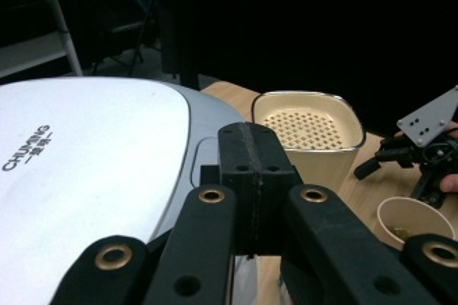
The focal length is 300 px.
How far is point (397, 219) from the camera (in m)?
0.37
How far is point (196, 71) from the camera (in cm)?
173.5
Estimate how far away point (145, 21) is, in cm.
184.7
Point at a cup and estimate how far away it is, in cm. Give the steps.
Location: (408, 217)
Endpoints: (375, 227), (441, 214)
Size in pixels = √((441 − 375)² + (227 − 214)²) = 67 px
Real size ≈ 7.6 cm
Depth = focal length × real size ÷ size in pixels = 300 × 7.6 ÷ 67 = 34.0 cm
